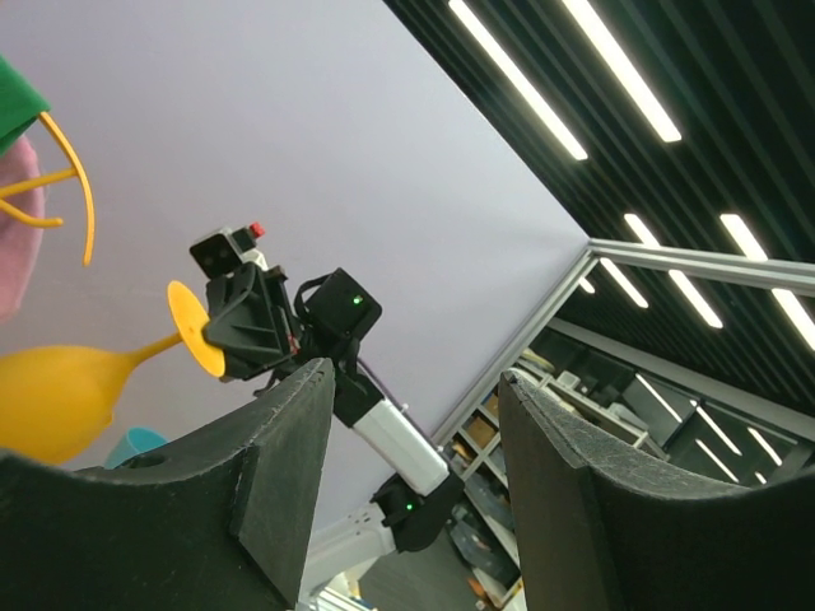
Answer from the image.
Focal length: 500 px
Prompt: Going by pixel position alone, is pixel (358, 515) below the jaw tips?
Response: Yes.

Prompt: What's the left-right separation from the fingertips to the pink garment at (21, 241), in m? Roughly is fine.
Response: Looks like 0.31 metres to the left.

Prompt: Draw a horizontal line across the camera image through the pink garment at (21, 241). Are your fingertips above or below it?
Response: The fingertips appear below the pink garment at (21, 241) in the camera image.

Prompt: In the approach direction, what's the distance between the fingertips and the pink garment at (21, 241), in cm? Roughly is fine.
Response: Approximately 20 centimetres.

